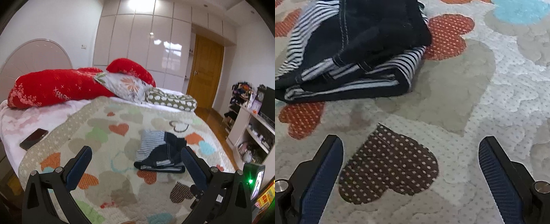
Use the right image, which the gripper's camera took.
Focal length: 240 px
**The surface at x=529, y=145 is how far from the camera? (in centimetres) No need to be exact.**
Roughly 17 cm

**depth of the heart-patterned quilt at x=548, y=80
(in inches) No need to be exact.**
Roughly 8 in

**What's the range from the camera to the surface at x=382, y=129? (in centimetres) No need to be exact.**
Roughly 21 cm

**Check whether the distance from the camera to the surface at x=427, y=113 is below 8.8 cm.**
No

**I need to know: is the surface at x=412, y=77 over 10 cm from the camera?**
Yes

